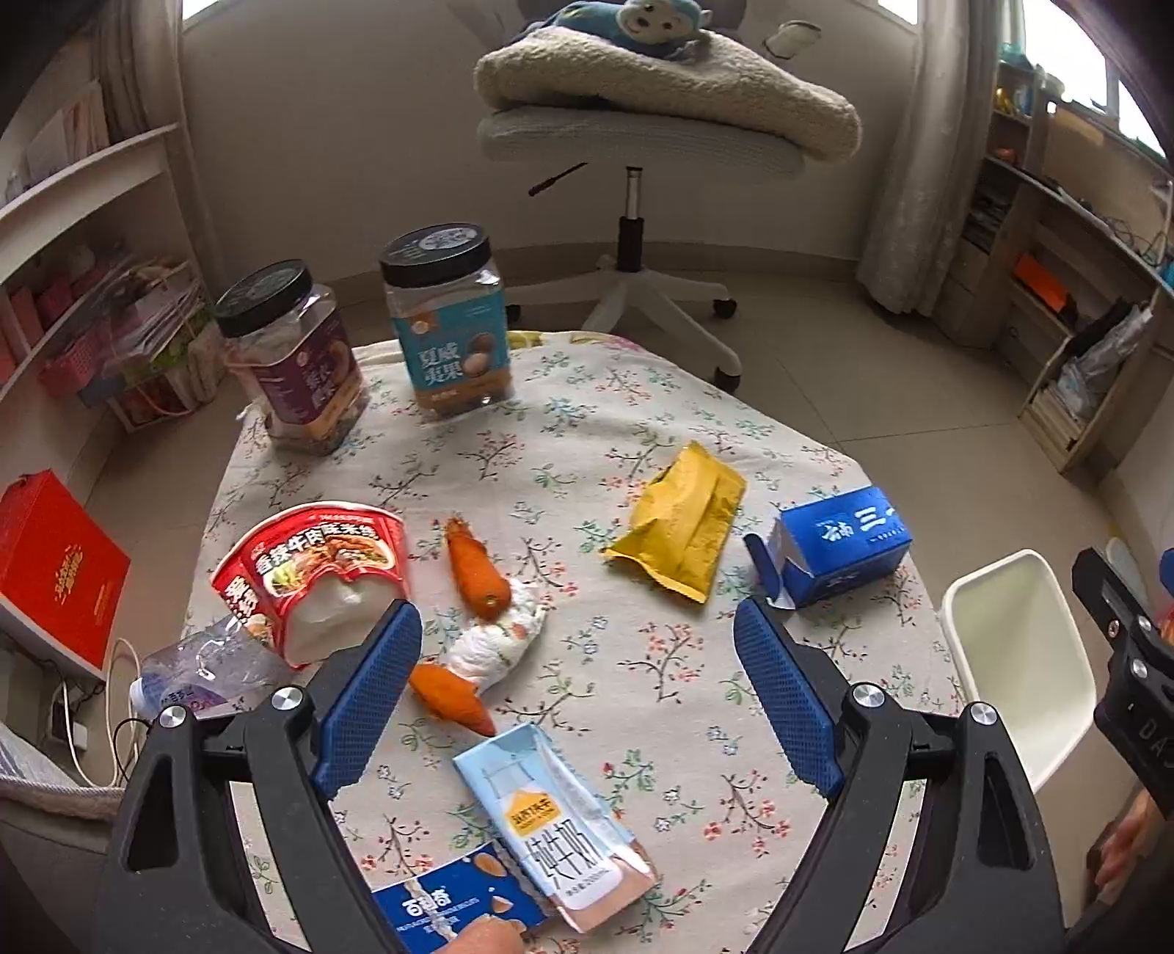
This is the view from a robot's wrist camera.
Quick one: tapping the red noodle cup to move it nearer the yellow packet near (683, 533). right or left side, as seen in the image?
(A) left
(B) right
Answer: A
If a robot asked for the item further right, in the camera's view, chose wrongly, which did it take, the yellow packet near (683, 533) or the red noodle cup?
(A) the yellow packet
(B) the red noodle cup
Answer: B
